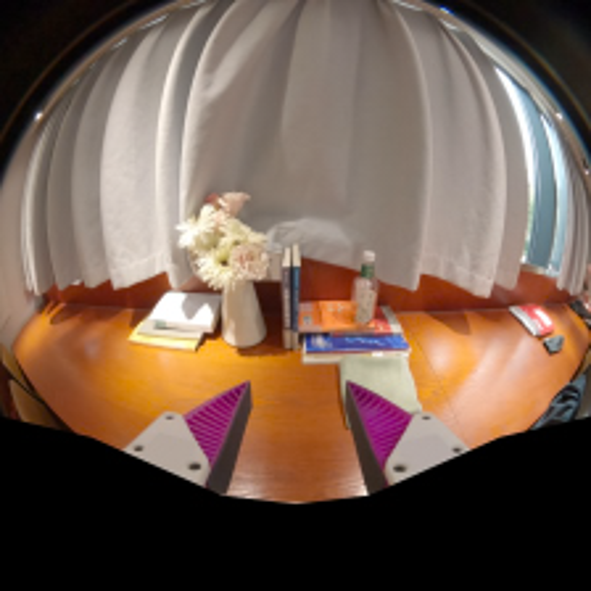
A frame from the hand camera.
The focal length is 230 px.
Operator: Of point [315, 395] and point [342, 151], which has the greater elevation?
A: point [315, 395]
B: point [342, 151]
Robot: B
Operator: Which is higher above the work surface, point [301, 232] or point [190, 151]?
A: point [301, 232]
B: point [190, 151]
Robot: B
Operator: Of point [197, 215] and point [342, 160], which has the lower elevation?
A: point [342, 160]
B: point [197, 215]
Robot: B
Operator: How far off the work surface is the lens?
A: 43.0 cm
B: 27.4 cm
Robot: A
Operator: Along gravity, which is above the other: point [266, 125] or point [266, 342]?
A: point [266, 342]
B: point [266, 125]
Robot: B
